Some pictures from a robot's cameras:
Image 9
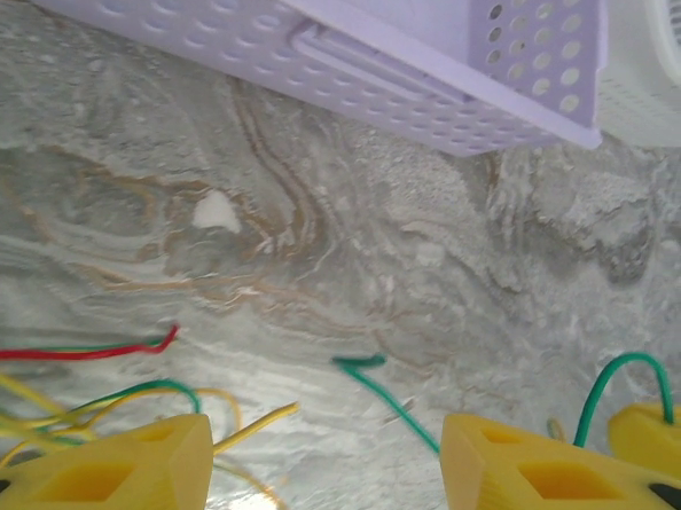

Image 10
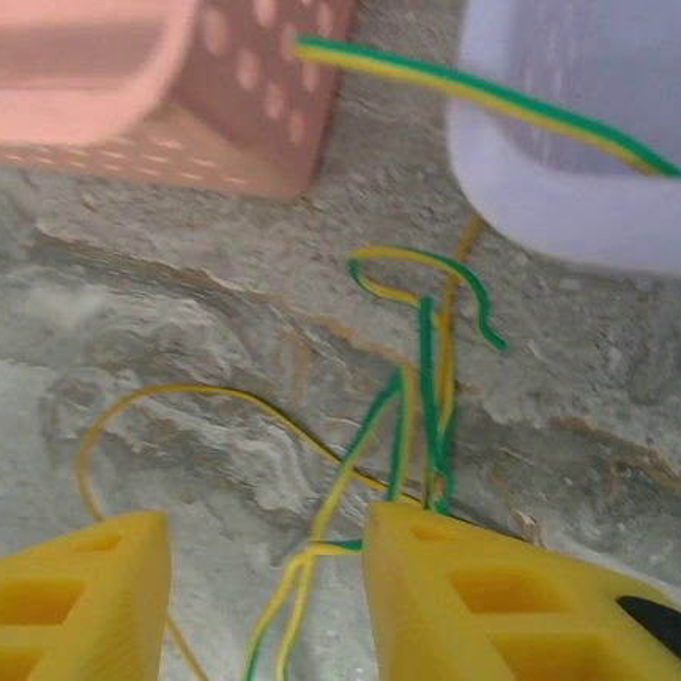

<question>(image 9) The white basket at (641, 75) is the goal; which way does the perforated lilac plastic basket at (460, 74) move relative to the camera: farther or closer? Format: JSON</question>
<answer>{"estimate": "farther"}</answer>
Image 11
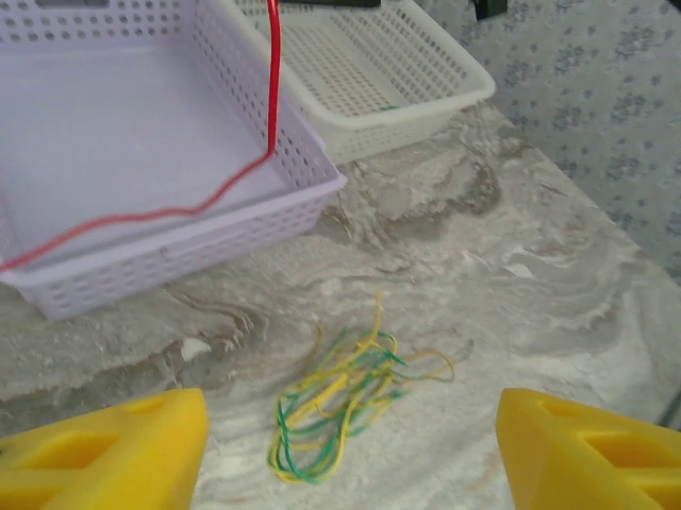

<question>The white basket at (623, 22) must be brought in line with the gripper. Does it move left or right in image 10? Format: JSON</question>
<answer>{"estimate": "left"}</answer>
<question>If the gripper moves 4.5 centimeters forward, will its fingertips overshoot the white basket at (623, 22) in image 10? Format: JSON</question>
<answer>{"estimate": false}</answer>
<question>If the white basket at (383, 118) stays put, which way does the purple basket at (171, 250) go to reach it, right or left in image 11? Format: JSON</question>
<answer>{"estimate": "right"}</answer>
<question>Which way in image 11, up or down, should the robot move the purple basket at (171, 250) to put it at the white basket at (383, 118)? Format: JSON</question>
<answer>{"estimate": "up"}</answer>
